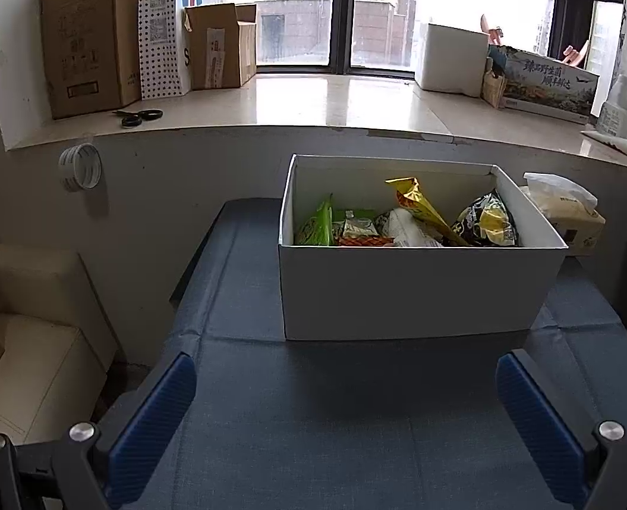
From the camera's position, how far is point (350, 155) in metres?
0.567

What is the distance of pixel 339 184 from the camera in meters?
0.487

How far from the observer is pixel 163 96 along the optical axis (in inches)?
29.82

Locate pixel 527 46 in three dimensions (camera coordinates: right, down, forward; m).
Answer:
(0.679, -0.680, 0.893)

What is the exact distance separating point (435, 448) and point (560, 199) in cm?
42.0

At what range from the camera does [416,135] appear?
541 millimetres

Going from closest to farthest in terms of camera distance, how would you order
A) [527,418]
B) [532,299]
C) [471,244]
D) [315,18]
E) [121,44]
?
[527,418]
[532,299]
[471,244]
[121,44]
[315,18]

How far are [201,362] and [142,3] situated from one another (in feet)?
2.538

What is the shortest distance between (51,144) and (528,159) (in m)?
0.898

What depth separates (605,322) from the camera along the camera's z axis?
0.368 meters

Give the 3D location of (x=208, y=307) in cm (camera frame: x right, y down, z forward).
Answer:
(-12.3, 6.1, 41.2)

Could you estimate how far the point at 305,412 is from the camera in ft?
1.007

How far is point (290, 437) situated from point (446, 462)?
0.135m

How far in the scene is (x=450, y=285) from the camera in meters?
0.327

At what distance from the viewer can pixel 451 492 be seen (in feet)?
0.775

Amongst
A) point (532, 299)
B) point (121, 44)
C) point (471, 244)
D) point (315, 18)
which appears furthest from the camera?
point (315, 18)

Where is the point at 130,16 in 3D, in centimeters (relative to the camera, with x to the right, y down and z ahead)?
(-42.7, -52.4, 61.7)

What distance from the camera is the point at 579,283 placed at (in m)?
0.433

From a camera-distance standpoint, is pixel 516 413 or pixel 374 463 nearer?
pixel 516 413

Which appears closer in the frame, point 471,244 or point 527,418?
point 527,418

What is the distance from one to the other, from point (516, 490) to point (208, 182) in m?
0.609

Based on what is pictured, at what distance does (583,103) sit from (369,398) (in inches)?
37.63

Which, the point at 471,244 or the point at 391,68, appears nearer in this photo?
the point at 471,244
